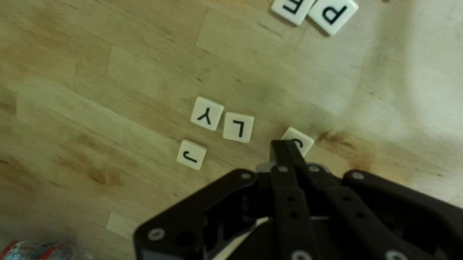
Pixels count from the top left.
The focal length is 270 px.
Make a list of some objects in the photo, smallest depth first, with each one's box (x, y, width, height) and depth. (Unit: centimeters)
1. white letter tile: [223, 112, 31, 31]; 17.6 cm
2. white letter tile: [191, 96, 33, 35]; 17.6 cm
3. white letter tile: [177, 140, 30, 30]; 19.0 cm

